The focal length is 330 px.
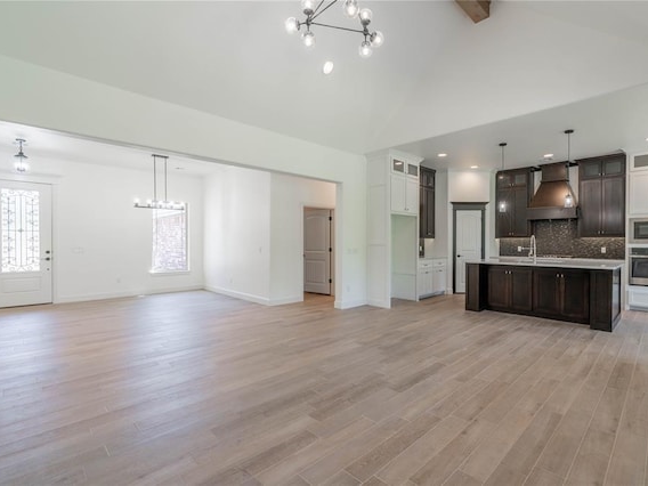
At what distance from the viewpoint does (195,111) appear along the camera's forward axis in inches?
171

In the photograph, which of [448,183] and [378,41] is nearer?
[378,41]

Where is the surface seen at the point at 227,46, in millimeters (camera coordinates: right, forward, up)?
(-1099, 3833, 2257)

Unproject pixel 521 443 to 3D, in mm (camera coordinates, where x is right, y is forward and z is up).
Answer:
(1311, 2146, -1324)

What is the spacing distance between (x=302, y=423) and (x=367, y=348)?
175cm

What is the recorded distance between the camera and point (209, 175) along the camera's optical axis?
354 inches

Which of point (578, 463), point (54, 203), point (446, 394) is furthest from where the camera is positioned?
point (54, 203)

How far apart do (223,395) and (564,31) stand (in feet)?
17.8

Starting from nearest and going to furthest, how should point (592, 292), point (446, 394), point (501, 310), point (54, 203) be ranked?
1. point (446, 394)
2. point (592, 292)
3. point (501, 310)
4. point (54, 203)

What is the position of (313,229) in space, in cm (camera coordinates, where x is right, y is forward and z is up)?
(-27, 874, 35)

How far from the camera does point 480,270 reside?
601cm

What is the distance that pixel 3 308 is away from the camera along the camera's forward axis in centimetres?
671

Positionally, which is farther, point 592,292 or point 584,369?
point 592,292

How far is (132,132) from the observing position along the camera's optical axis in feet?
12.7

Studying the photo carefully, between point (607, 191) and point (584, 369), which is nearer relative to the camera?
point (584, 369)

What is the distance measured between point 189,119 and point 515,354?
193 inches

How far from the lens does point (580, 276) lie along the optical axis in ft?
16.3

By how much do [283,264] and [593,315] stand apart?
211 inches

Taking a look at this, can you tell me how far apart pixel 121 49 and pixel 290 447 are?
4014 millimetres

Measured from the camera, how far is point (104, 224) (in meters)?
7.89

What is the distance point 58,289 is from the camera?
729cm

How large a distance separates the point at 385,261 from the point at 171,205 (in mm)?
4930

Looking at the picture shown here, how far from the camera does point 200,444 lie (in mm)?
2211
